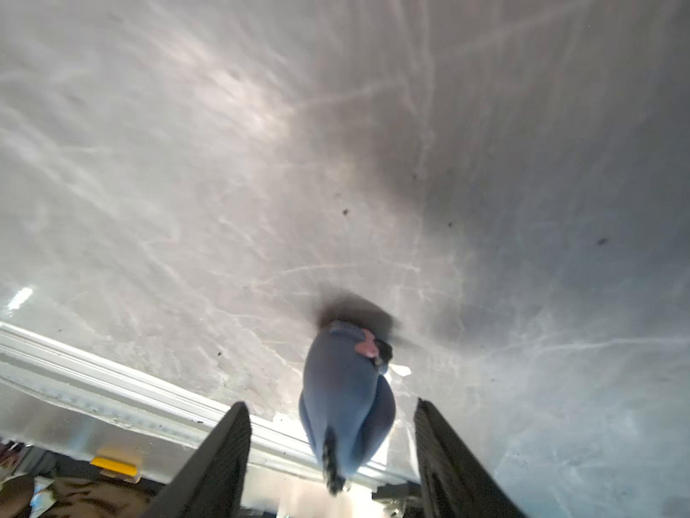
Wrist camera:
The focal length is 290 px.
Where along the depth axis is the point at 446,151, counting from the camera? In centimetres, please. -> Roughly 6.1 centimetres.
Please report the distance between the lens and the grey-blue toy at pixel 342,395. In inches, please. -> Roughly 3.5 inches.
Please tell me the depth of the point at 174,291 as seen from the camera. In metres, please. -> Roughly 0.110 metres.
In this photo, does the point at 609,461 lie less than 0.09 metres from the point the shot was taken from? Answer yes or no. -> No.
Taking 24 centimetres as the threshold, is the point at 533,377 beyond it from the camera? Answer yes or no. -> No.
